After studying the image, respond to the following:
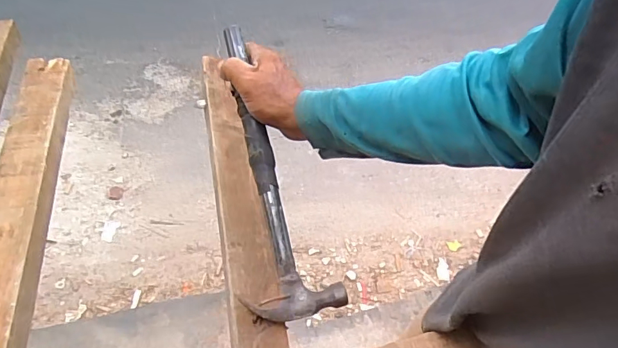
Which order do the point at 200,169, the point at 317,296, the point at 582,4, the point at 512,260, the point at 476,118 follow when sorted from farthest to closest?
the point at 200,169 → the point at 317,296 → the point at 476,118 → the point at 512,260 → the point at 582,4

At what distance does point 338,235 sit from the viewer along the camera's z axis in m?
1.547

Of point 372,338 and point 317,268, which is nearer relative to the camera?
point 372,338

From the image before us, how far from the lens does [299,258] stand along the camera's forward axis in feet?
4.833

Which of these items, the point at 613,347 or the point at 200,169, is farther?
the point at 200,169

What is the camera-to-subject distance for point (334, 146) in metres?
0.498

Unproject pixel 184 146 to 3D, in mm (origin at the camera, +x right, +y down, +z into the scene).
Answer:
(-472, -106, 1751)

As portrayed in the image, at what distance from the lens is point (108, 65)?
80.26 inches

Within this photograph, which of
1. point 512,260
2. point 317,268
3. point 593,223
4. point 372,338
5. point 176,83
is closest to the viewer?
point 593,223

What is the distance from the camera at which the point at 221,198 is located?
0.575 metres

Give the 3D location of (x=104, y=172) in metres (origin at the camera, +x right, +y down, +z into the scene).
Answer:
(-0.729, -0.006, 1.643)

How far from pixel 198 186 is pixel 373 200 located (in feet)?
2.052

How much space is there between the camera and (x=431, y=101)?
0.423 m

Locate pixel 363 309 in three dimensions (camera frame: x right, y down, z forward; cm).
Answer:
(16.0, 40.1, 136.2)

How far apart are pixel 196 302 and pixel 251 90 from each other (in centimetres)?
98.4

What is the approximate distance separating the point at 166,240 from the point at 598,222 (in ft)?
4.594

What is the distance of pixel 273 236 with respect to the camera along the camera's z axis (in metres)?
0.489

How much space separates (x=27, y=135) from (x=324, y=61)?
1.641 meters

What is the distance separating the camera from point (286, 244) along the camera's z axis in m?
0.491

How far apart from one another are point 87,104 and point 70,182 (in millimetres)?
396

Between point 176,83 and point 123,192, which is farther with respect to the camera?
point 176,83

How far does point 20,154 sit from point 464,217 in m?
1.423

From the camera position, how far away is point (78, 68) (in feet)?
6.422
